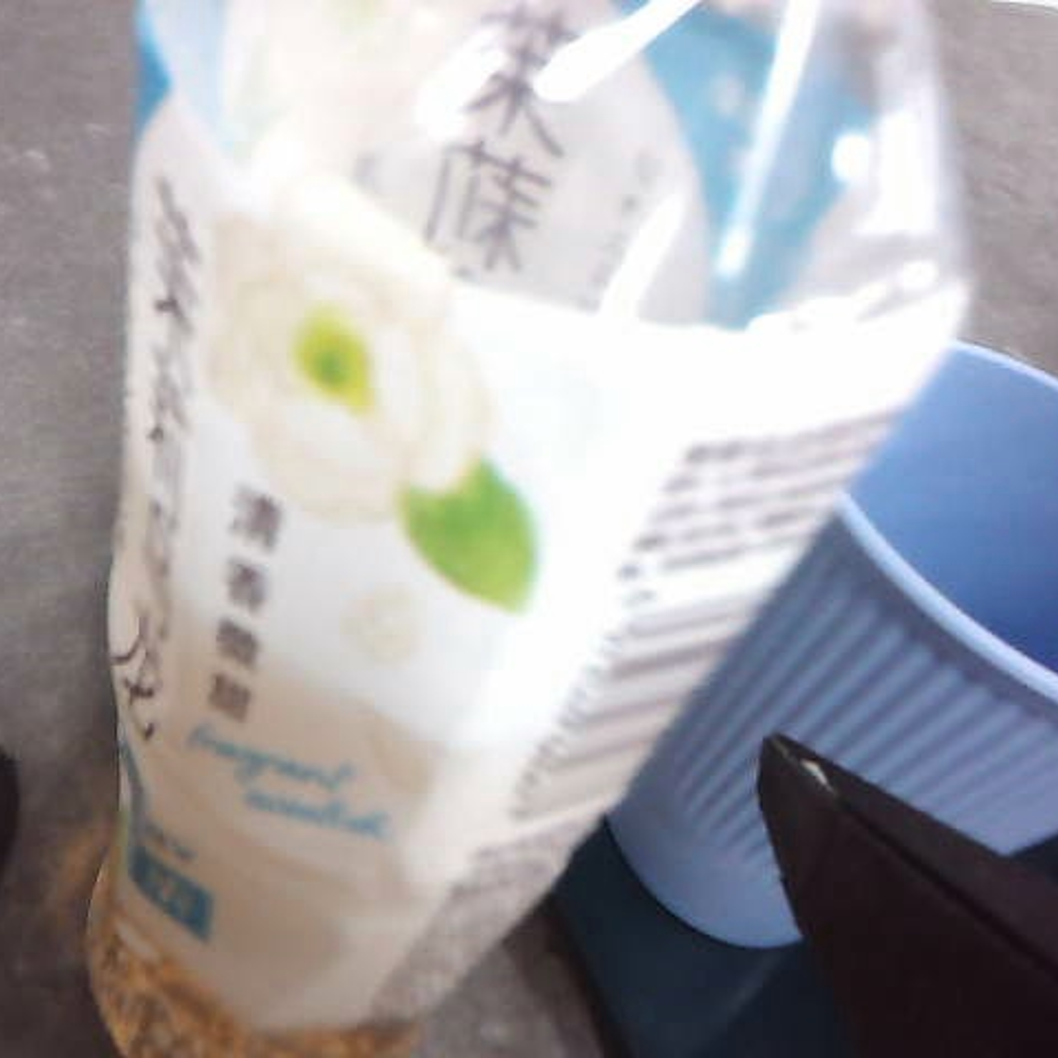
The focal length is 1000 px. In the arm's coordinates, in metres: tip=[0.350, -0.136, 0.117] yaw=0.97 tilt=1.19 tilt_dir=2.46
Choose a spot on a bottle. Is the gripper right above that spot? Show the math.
Bottle: pixel (397, 552)
Where the gripper would land: (304, 1050)
Offset right in the image ≈ -0.011 m (measured in the arm's xy plane; from this camera angle, the point appears right of the landing spot)
Offset up in the image ≈ -0.021 m (measured in the arm's xy plane; from this camera angle, the point appears above the landing spot)
Image right, in the arm's axes = (cos(yaw), sin(yaw)) = (cos(0.97), sin(0.97)) = (0.565, 0.825)
Image up, in the arm's axes = (-sin(yaw), cos(yaw)) = (-0.825, 0.565)
Move = offset right × image right + offset up × image up = -0.011 × (0.565, 0.825) + (-0.021) × (-0.825, 0.565) = (0.011, -0.021) m
Target = tip + move = (0.350, -0.136) + (0.011, -0.021) = (0.361, -0.157) m
Length of the move = √(0.011² + (-0.021)²) = 0.024 m
Lined up (within 0.02 m)? 0.024 ≥ 0.02, so no
